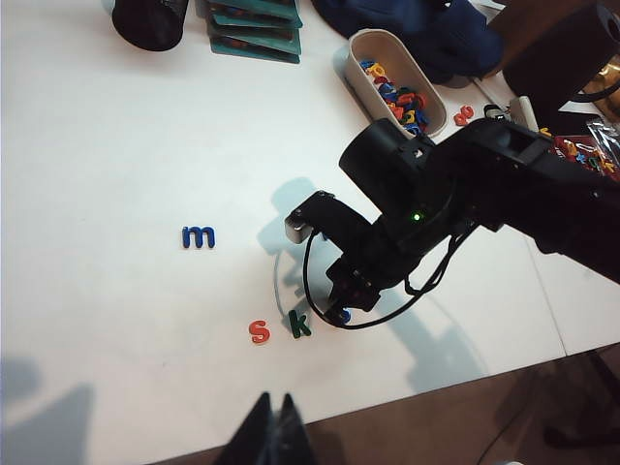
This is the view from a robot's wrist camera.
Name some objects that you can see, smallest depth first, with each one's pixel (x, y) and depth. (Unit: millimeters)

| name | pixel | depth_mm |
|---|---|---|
| red letter s | [257, 328] | 475 |
| blue letter m | [199, 232] | 486 |
| black cylindrical cup | [157, 25] | 539 |
| green card packet | [223, 15] | 584 |
| green card packet | [222, 45] | 600 |
| green card packet | [288, 41] | 639 |
| beige plastic container | [380, 46] | 693 |
| black cylindrical cup | [557, 66] | 810 |

